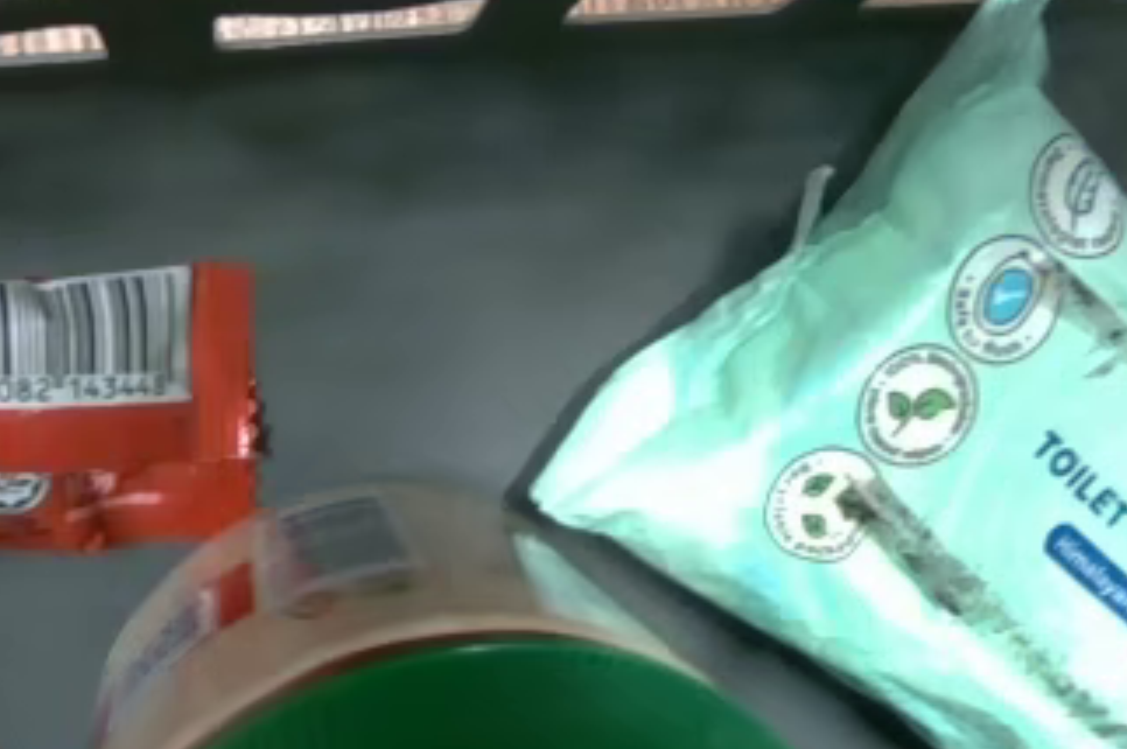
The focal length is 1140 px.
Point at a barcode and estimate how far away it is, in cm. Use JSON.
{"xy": [71, 341], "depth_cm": 12.4}
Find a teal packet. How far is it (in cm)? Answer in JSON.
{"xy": [971, 456], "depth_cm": 13.3}
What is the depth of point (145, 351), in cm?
12.9
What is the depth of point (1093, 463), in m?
0.136
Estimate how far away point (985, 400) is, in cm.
13.2
